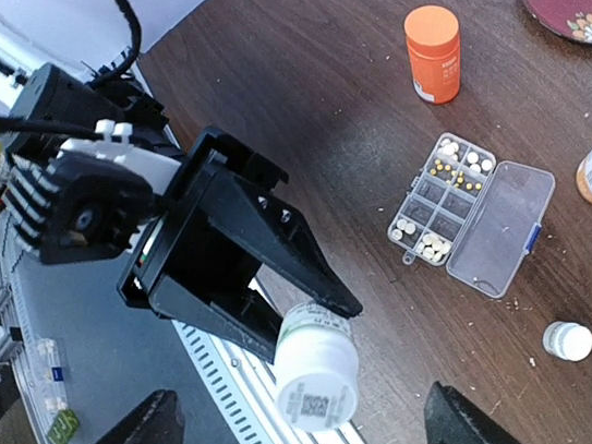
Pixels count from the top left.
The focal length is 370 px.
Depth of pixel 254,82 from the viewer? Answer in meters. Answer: around 0.485 meters
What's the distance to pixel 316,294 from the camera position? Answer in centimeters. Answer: around 14.1 centimeters
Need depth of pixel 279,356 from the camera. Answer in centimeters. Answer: around 11.6 centimeters
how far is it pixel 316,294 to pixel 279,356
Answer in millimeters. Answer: around 32 millimeters
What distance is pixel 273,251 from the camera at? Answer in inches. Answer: around 5.8 inches
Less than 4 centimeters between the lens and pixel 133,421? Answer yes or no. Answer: no
